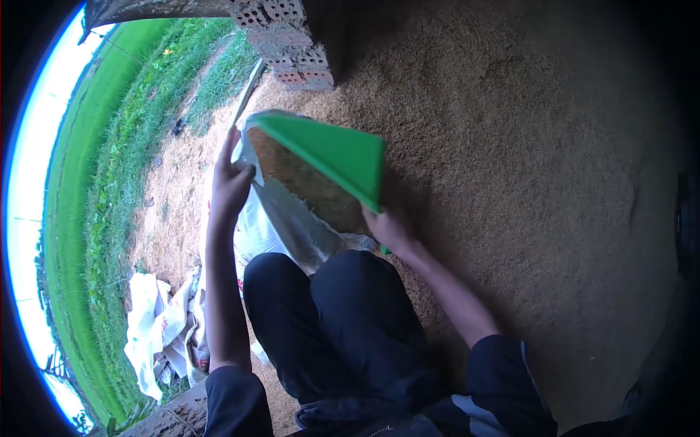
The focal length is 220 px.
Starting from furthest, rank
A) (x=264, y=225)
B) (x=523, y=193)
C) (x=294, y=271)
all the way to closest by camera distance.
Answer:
(x=523, y=193), (x=264, y=225), (x=294, y=271)

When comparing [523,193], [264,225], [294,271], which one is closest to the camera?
[294,271]

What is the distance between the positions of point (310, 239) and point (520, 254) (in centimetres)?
64.2

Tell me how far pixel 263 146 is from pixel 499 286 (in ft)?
2.505

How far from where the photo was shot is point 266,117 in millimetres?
301

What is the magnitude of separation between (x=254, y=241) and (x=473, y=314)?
1.667 feet

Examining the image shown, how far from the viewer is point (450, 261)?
24.72 inches

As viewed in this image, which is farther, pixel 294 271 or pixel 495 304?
pixel 495 304

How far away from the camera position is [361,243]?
57.6 cm

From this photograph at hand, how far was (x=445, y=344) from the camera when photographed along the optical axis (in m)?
0.534

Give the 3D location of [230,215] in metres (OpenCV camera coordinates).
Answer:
(-0.179, -0.013, 0.299)

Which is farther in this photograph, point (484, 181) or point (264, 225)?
point (484, 181)

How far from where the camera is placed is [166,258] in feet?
3.643

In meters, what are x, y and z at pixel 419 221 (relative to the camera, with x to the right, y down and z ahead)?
(0.207, -0.007, 0.659)

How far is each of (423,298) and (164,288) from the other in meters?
1.457

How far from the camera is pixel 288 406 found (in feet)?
1.875

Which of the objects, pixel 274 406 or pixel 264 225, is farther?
pixel 274 406

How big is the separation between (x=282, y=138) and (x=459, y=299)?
41.6 cm

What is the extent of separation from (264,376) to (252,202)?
2.136 feet

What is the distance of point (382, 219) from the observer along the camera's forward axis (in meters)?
0.447

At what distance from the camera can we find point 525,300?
0.526 metres

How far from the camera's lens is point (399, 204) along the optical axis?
644mm

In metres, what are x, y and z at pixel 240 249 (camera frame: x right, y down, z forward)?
(-0.296, 0.069, 0.548)
